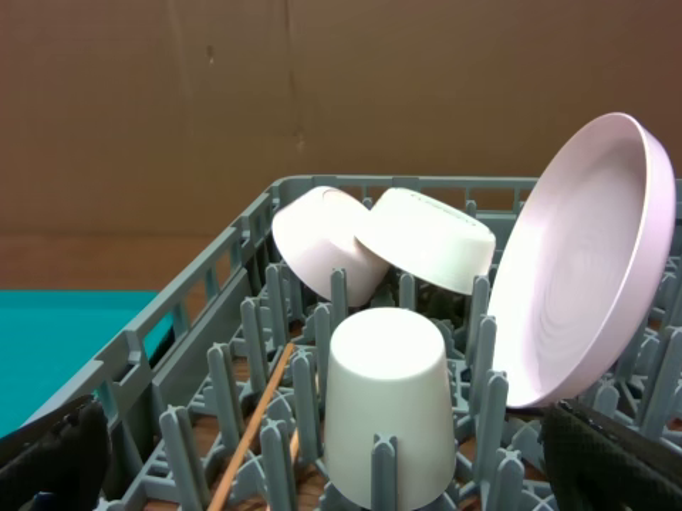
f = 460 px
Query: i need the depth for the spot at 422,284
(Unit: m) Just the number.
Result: 0.39
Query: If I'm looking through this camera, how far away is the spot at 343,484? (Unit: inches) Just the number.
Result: 9
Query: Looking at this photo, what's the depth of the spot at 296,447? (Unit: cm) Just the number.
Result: 29
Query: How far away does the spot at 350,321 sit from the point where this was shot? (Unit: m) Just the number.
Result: 0.24
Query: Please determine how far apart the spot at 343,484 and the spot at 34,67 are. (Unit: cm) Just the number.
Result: 65
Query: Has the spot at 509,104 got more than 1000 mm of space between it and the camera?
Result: No.
